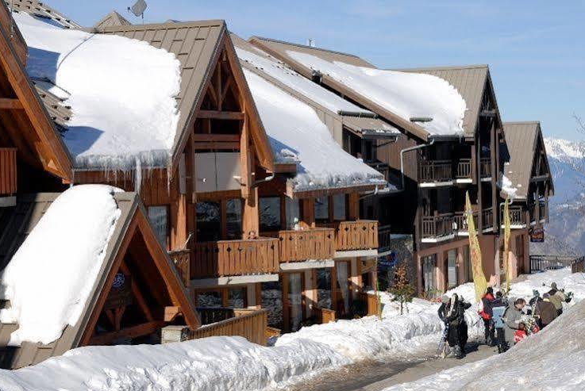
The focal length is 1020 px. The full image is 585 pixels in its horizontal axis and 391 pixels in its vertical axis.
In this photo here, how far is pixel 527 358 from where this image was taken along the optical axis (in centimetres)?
1497

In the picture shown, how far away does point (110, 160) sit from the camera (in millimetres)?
21957

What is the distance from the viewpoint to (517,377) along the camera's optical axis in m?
13.4

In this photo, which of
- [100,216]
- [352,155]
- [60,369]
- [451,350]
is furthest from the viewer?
[352,155]

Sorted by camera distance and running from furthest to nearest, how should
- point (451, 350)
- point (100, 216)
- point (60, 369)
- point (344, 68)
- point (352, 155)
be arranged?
point (344, 68)
point (352, 155)
point (451, 350)
point (100, 216)
point (60, 369)

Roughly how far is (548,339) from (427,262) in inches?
1231

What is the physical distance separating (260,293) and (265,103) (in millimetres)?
8669

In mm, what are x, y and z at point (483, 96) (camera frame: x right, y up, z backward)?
(9431, 4897, -50733)

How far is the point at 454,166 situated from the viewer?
162 ft

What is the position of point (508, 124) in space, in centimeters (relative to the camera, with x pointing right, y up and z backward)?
(1258, 412, -6004)

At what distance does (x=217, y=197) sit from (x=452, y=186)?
2288 centimetres

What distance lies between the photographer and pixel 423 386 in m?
17.7

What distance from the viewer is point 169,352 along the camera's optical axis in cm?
1867

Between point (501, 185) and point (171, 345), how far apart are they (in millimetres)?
39345

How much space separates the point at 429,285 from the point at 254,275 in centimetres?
2061

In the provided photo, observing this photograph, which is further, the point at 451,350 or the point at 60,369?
the point at 451,350

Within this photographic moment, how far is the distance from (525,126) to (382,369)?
125 feet

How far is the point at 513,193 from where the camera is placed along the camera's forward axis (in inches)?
2228

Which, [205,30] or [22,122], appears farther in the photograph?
[205,30]

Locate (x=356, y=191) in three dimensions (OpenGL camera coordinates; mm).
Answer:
(2164, 135, -34587)

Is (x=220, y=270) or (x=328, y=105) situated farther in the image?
(x=328, y=105)

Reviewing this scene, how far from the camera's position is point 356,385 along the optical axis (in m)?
21.3

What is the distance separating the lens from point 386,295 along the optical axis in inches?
1437
